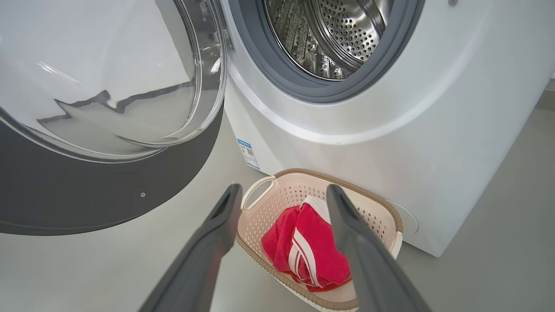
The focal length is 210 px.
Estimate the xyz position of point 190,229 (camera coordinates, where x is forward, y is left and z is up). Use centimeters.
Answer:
(62.2, 24.9, -21.5)

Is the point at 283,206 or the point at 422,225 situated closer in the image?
the point at 422,225

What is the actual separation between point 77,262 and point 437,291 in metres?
0.938

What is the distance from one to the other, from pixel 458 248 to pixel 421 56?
0.412 meters

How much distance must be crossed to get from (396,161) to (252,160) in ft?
1.495

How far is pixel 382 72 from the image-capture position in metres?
0.302

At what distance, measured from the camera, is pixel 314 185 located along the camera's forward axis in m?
0.510

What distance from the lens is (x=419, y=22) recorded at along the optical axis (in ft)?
0.787

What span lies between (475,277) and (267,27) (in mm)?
653

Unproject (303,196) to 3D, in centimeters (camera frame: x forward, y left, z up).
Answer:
(54.9, -7.2, -10.4)

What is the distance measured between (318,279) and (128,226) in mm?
656

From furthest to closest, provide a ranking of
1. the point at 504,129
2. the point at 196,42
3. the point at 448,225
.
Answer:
the point at 196,42, the point at 448,225, the point at 504,129

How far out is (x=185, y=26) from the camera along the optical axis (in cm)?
40.6

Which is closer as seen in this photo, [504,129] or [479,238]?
[504,129]

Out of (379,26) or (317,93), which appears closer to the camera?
(317,93)

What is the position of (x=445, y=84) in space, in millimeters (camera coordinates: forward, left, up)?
(243, -199, 85)

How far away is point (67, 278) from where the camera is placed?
1.918 feet

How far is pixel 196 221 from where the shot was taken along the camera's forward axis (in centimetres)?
64.0

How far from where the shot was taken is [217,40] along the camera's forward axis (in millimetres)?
449

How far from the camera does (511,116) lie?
0.216 meters

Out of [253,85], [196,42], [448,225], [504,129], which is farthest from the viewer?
[253,85]

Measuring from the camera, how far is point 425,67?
0.854ft

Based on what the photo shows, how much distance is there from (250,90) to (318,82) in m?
0.170
